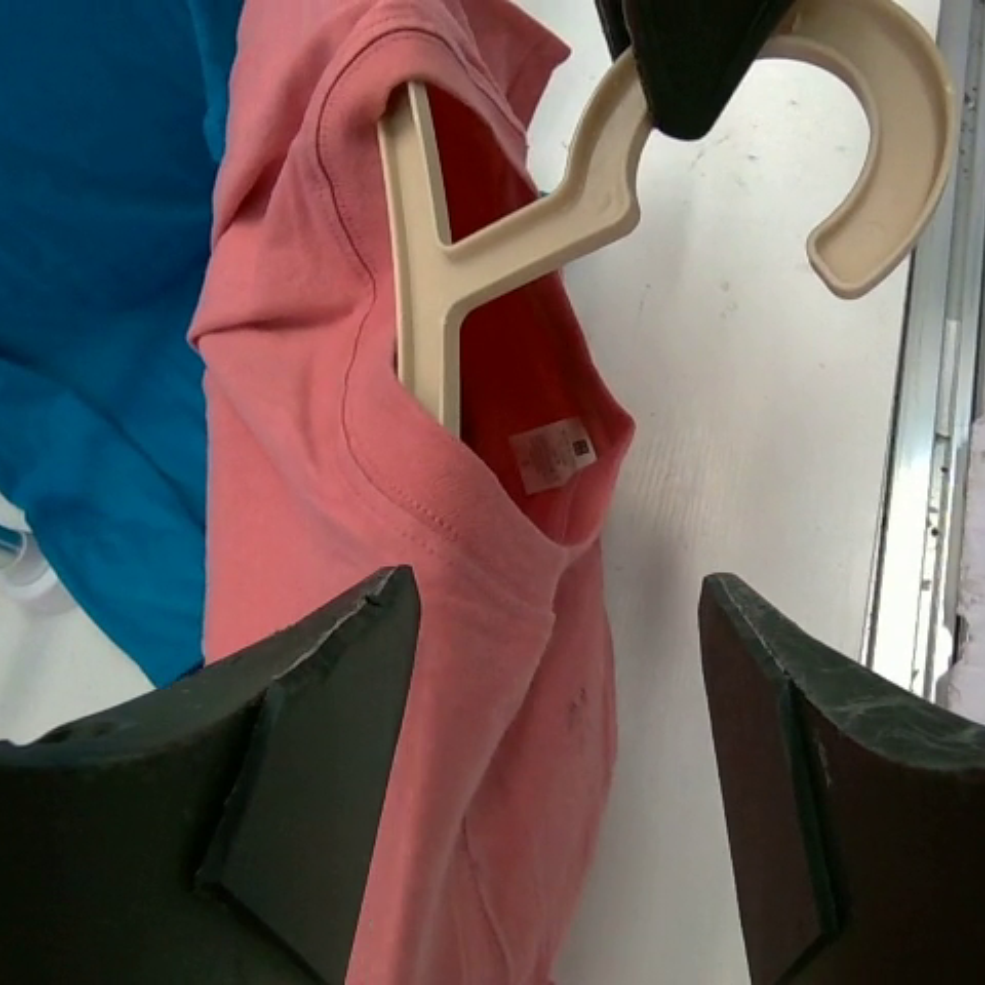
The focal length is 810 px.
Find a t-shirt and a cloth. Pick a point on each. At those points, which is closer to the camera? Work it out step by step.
T-shirt: pixel (341, 483), depth ≈ 19.2 cm
Cloth: pixel (87, 103), depth ≈ 42.7 cm
Compare the depths: 19.2 < 42.7
Closer: t-shirt
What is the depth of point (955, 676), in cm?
40.0
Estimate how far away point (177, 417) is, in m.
0.55
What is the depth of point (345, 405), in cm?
20.2
